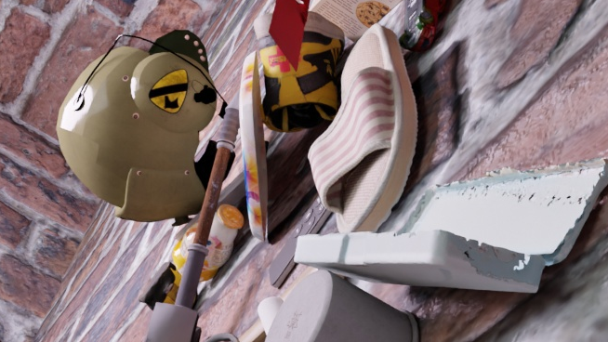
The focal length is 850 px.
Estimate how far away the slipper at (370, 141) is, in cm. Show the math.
Opposite edges: (398, 37), (327, 209)
Real size across the view ≈ 16.6 cm
Size in pixels = √((398 − 327)² + (209 − 37)²) = 186 px
Distance = focal length × real size / size in pixels = 850 × 16.6 / 186 = 75.9 cm
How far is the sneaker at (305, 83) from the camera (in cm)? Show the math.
Opposite edges: (310, 11), (310, 128)
Real size across the view ≈ 13.8 cm
Size in pixels = 128 − 11 = 117 px
Distance = focal length × real size / size in pixels = 850 × 13.8 / 117 = 100.3 cm
